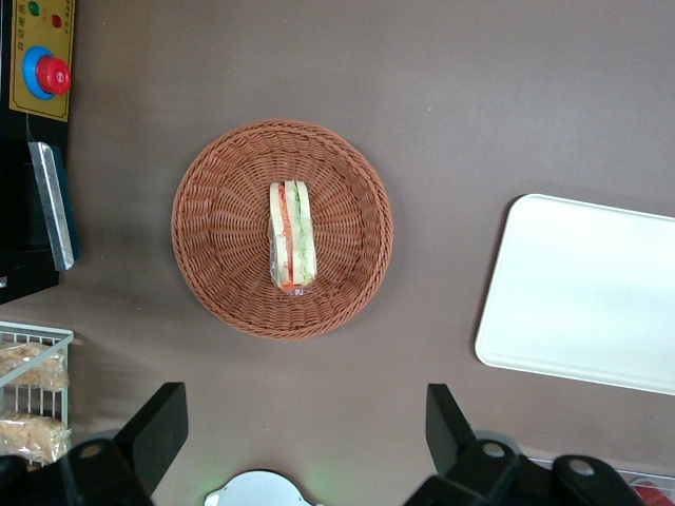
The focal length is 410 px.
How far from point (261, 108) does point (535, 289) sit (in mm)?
472

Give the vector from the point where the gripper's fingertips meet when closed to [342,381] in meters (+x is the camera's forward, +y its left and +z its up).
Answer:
(0.480, -0.015, -0.141)

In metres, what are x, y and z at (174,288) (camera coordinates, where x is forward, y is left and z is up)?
(0.615, 0.250, -0.045)

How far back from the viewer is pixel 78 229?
59.8cm

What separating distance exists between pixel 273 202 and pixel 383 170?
0.161 meters

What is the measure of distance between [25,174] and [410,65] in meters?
0.507

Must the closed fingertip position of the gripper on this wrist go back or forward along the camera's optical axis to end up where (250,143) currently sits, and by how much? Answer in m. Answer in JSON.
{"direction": "forward", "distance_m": 0.370}

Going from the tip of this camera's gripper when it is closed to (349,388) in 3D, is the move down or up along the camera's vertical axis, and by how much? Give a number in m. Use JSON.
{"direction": "down", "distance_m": 0.153}

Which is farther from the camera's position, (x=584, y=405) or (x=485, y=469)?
(x=584, y=405)

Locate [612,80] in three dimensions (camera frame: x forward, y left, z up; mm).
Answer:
(543, -363, 238)

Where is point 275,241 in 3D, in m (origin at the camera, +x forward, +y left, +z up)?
(0.497, 0.078, 0.020)

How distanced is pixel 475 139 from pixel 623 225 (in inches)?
9.83

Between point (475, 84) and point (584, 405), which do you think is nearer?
point (475, 84)

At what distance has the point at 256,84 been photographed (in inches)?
21.71

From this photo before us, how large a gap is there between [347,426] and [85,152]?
56.9 cm

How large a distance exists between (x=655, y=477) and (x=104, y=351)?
910mm

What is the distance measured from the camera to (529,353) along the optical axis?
0.625 m

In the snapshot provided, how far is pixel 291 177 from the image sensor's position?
1.866ft

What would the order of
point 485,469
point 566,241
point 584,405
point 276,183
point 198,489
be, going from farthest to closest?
1. point 198,489
2. point 584,405
3. point 566,241
4. point 276,183
5. point 485,469

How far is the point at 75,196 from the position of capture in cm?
58.8

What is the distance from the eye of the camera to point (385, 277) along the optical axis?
606mm

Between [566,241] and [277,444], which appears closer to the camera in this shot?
[566,241]

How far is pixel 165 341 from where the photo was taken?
2.081 ft

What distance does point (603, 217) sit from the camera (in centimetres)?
58.0

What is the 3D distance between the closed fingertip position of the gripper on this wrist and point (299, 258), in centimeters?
33.3

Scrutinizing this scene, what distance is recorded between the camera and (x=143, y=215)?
0.592 meters

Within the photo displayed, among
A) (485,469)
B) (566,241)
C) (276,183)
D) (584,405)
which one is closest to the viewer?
(485,469)
